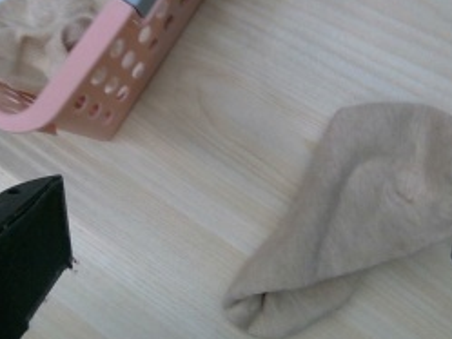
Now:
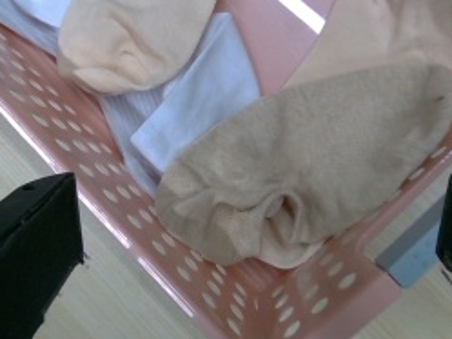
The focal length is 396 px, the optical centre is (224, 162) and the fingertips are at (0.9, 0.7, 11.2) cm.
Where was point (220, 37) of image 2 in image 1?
out of view
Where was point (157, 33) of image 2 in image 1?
out of view
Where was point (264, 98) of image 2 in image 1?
out of view
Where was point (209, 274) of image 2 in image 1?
[5, 91]
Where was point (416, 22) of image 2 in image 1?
out of view
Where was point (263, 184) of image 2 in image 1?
[68, 18]
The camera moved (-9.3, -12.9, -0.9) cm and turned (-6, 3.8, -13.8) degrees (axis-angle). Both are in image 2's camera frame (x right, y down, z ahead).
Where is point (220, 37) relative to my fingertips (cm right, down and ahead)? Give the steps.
In image 1: out of view, so can't triangulate
Depth by eye: about 21.7 cm
Right of the camera = (x - centre x) * depth / focal length = (220 - 224) * 21.7 / 396 = -0.2 cm
Down from the camera = (y - centre y) * depth / focal length = (37 - 162) * 21.7 / 396 = -6.8 cm
From the fingertips = (right, down, depth) - fingertips = (-0.2, -6.8, 21.7) - (0.9, 0.7, 11.2) = (-1.1, -7.5, 10.5) cm
Would closing now pinch that exact spot? no
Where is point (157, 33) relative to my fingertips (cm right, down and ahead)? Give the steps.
In image 1: out of view, so can't triangulate
Depth by eye: about 21.1 cm
Right of the camera = (x - centre x) * depth / focal length = (157 - 224) * 21.1 / 396 = -3.6 cm
Down from the camera = (y - centre y) * depth / focal length = (33 - 162) * 21.1 / 396 = -6.9 cm
From the fingertips = (right, down, depth) - fingertips = (-3.6, -6.9, 21.1) - (0.9, 0.7, 11.2) = (-4.5, -7.6, 9.9) cm
Would closing now pinch that exact spot? no
